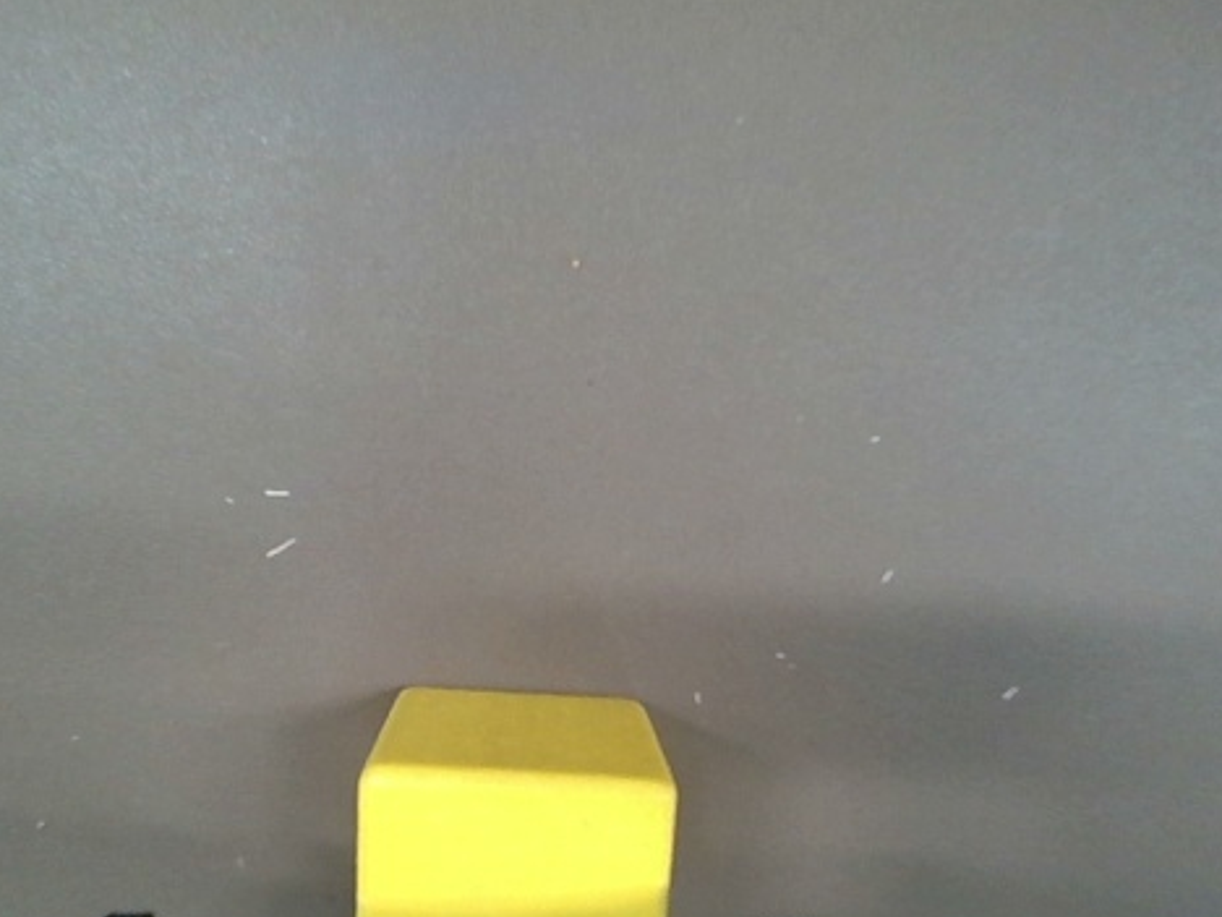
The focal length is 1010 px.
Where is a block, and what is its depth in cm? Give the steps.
Position in the image: (518, 873)
Edge pixels: (356, 869), (668, 885)
Apparent span = √((668 − 356)² + (885 − 869)²) = 312 px
Physical span ≈ 4.9 cm
Distance = focal length × physical span ÷ apparent span = 1010 × 4.9 ÷ 312 = 15.9 cm
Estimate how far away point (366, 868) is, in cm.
15.8
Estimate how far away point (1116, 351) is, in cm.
19.1
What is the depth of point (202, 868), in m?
0.208
